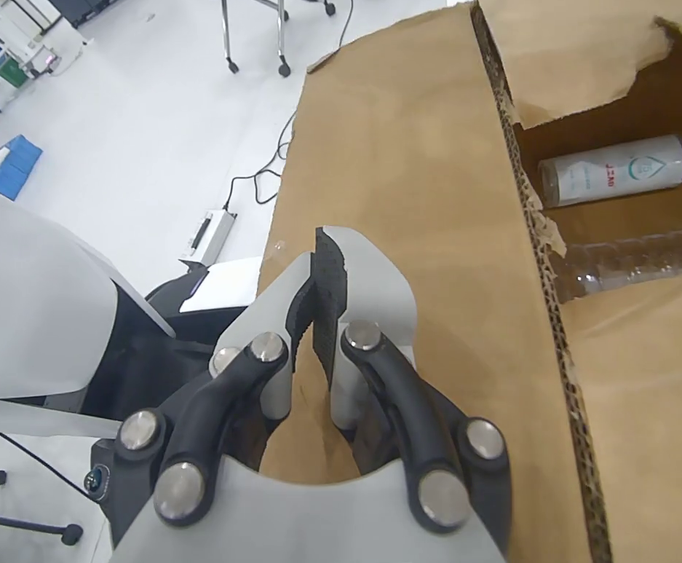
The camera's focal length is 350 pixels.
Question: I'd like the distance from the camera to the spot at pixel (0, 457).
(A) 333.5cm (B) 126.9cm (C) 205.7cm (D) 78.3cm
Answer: B

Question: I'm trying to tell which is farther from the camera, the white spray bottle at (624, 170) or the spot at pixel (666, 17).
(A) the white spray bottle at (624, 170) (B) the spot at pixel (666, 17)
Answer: A

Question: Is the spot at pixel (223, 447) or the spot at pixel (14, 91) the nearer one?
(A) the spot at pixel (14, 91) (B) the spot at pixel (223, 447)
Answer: B

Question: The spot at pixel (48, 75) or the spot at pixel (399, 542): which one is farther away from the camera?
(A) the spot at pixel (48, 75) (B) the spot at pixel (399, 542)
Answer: A

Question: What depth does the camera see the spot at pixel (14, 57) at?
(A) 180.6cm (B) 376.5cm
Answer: B

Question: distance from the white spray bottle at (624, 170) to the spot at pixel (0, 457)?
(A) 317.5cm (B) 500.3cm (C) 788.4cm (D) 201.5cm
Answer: D

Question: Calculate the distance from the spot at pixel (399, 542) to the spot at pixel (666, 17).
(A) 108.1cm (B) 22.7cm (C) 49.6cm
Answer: B

